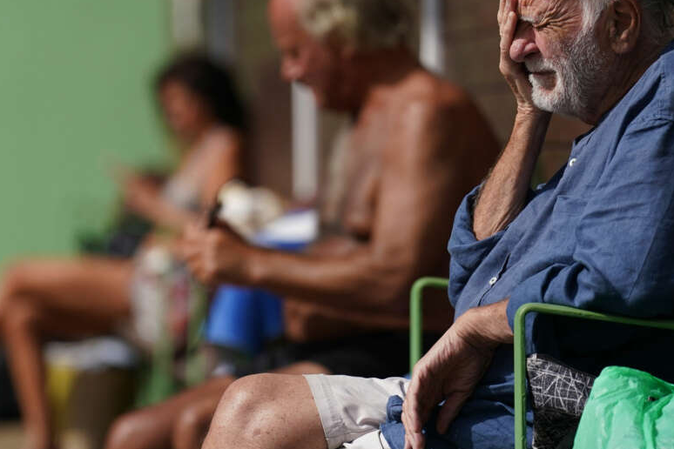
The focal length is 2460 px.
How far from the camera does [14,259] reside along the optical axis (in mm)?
14368

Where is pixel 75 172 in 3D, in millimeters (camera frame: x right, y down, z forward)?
(-1533, -304, 14442)

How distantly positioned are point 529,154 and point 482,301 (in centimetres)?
39

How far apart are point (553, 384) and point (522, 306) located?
0.12 meters

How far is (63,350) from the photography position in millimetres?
9625

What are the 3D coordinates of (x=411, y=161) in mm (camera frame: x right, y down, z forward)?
(164, -139, 5415)

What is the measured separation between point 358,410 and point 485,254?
0.45 meters

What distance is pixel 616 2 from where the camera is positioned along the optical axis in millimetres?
3761

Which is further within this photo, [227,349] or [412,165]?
[227,349]

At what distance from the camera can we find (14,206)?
1436 centimetres

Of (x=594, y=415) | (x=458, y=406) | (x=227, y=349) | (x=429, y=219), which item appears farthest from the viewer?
(x=227, y=349)

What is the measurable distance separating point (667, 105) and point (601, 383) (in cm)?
43

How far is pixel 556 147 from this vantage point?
232 inches

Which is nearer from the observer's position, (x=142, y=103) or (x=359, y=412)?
(x=359, y=412)

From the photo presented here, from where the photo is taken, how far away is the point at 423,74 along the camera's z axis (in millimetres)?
5833

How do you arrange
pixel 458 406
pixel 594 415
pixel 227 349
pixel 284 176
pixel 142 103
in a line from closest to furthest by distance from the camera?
1. pixel 594 415
2. pixel 458 406
3. pixel 227 349
4. pixel 284 176
5. pixel 142 103

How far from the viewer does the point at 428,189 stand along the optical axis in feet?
17.6

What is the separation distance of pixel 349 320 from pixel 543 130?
1447 mm

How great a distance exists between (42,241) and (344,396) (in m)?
10.7

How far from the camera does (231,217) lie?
7.82 meters

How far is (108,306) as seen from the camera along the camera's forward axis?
9.14 metres

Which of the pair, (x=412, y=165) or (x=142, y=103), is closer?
(x=412, y=165)

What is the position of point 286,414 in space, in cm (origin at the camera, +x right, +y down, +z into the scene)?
(-8, 29, 374)
